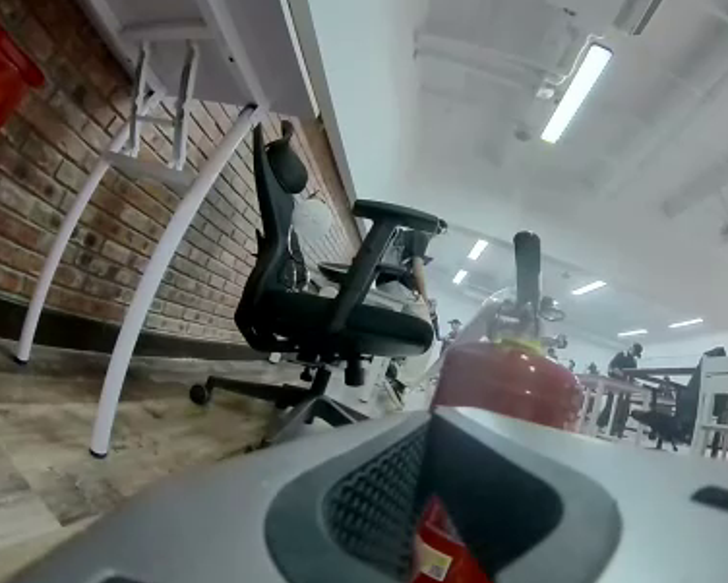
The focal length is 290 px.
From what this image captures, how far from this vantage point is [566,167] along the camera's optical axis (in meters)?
2.747

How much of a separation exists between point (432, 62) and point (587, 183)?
2.365 metres

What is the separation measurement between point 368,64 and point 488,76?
128.2 centimetres

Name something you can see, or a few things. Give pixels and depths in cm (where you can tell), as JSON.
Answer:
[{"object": "extinguisher", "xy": [498, 378], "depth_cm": 18.8}, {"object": "white desk", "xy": [179, 59]}, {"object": "black office chair", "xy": [326, 291]}]

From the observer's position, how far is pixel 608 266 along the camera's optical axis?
3844 mm

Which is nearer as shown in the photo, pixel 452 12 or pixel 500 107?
pixel 452 12

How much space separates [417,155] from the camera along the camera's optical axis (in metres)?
3.692

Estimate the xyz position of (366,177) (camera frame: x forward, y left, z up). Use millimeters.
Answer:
(2349, -2, 950)

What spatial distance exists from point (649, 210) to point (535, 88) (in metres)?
2.426

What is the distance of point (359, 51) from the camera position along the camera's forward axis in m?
1.380

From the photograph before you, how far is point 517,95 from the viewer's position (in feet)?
7.371

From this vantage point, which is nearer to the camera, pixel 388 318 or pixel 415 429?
pixel 415 429

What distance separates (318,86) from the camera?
1.303m

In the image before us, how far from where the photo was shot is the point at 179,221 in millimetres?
479

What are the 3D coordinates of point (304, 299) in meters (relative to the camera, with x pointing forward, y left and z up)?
(0.763, 0.151, -0.020)

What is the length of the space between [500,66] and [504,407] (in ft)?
9.298

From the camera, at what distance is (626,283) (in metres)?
3.941
